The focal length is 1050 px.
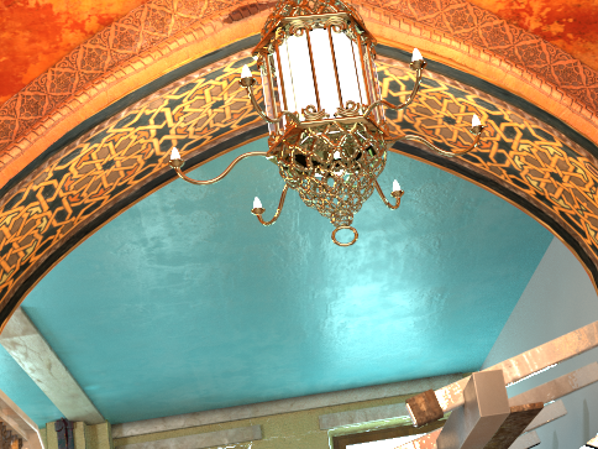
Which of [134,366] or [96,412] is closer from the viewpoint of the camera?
[134,366]

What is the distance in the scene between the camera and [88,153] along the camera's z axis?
226 inches

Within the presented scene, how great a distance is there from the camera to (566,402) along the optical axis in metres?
9.16

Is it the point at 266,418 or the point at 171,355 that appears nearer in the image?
the point at 171,355

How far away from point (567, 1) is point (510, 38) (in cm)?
41

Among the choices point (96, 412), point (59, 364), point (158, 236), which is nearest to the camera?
point (158, 236)

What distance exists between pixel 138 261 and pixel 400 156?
230 cm

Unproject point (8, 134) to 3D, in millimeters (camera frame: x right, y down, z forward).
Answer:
(-1387, -410, 5375)

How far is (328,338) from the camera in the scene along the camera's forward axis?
35.4 feet

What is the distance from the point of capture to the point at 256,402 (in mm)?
12670

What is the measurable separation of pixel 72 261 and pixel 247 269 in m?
1.41

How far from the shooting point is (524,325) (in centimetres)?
1042

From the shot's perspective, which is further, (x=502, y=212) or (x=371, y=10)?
(x=502, y=212)

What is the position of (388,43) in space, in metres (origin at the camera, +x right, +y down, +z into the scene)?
(0.46, -0.93, 5.66)

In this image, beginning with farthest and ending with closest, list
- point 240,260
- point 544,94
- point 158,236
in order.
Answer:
point 240,260, point 158,236, point 544,94

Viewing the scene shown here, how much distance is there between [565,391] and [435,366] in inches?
197

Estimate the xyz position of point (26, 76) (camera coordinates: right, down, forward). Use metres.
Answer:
(-1.33, -0.70, 5.52)

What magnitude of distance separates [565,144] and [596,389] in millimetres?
3335

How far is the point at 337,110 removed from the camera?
4.16m

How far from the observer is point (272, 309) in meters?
9.79

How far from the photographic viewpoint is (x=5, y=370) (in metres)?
10.3

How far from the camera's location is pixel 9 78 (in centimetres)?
552

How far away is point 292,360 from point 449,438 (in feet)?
15.4
